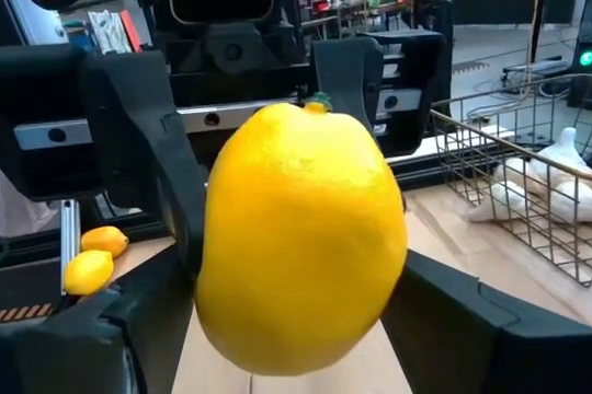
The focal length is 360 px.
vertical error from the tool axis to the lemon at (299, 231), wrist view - up: 2.5 centimetres
